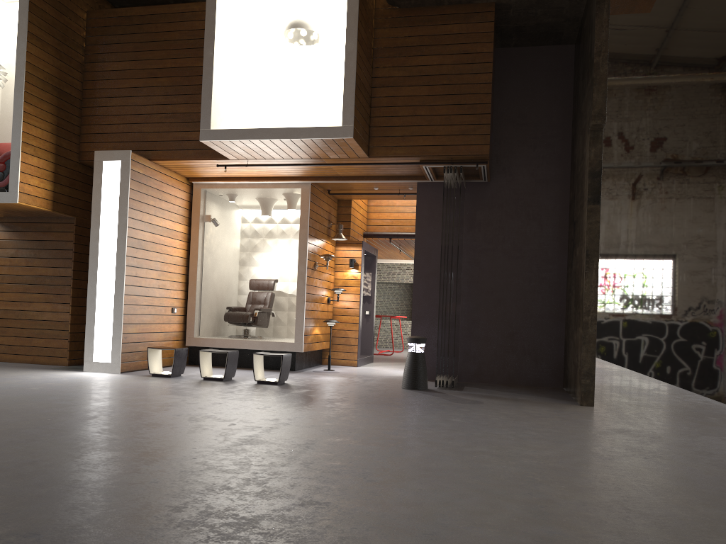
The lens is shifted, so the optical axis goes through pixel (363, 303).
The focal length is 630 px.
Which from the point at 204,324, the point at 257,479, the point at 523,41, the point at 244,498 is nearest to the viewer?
the point at 244,498

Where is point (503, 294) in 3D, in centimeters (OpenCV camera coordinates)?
(210, -14, 939)

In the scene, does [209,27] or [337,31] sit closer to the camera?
[209,27]

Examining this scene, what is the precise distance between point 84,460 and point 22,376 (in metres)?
4.86

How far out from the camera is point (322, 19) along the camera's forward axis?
9471 millimetres

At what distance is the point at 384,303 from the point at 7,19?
13.0 m

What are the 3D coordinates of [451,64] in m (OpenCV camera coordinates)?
(1.16, -3.14, 8.25)

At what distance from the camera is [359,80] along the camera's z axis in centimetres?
781

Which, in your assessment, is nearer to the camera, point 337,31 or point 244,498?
point 244,498

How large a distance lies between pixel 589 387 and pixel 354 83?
4519 millimetres

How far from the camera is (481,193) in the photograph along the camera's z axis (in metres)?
9.50

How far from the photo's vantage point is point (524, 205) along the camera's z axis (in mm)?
9360

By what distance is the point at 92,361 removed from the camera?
8.69 m

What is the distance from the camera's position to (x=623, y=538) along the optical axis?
273 centimetres

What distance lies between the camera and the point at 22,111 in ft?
27.1

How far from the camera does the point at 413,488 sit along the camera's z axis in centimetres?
340

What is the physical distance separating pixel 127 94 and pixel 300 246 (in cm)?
337

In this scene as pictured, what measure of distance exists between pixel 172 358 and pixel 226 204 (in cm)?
302

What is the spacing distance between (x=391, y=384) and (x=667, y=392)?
415 centimetres

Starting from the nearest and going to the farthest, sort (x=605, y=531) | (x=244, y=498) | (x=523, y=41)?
(x=605, y=531), (x=244, y=498), (x=523, y=41)

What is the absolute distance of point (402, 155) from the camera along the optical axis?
8349 millimetres

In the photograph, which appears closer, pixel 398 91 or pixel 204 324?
pixel 398 91

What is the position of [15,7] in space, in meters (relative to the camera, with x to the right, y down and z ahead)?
(-5.39, -4.60, 9.75)
